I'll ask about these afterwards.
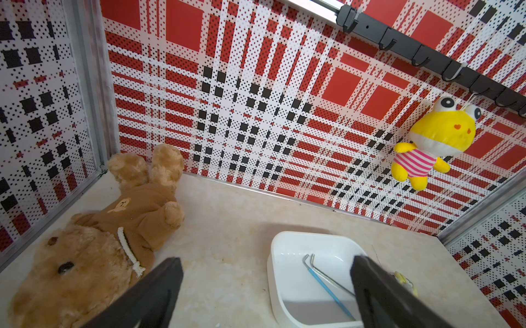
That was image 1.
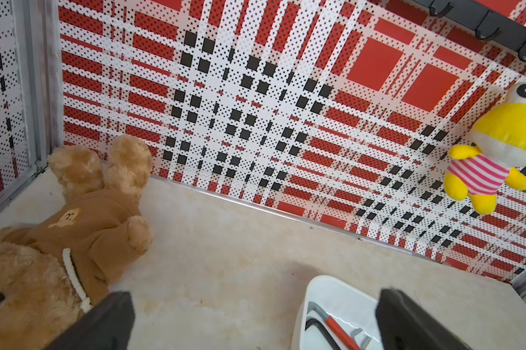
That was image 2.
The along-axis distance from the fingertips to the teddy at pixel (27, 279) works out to 11 cm.
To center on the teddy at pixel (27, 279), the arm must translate left.
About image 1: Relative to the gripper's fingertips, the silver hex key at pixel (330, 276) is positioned 16 cm right, 34 cm down and 21 cm forward.
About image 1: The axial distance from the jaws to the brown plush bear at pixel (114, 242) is 12 cm.
